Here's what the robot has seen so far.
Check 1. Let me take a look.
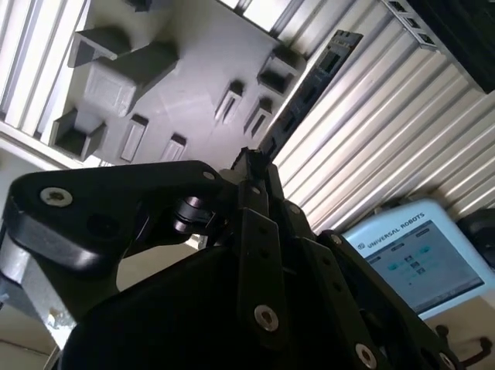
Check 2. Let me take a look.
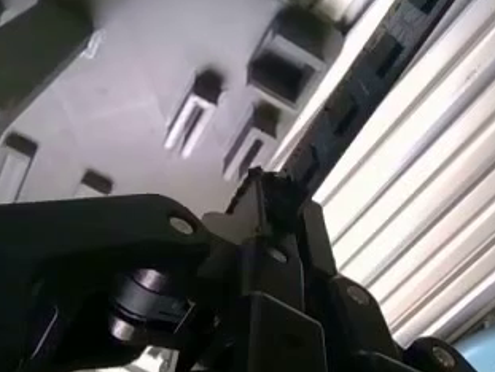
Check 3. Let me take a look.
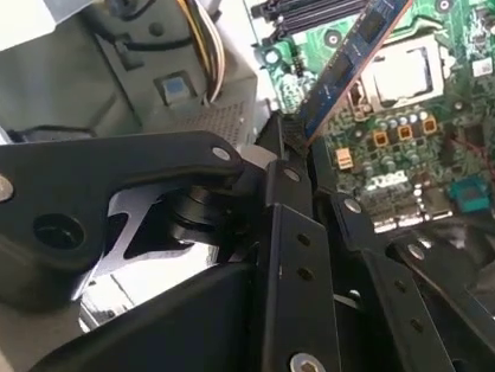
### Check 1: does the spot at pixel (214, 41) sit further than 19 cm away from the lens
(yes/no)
Yes.

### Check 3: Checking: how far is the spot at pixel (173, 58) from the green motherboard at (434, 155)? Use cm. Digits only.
21.1

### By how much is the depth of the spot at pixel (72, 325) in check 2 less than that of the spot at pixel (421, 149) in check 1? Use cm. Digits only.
26.4

